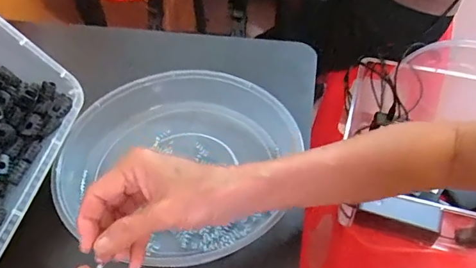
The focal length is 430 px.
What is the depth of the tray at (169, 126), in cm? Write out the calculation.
Endpoints: (58, 153), (300, 151)
True span ≈ 24.8 cm
Span in pixels = √((300 - 58)² + (153 - 151)²) = 242 px
Distance = focal length × true span / span in pixels = 430 × 24.8 / 242 = 44.1 cm
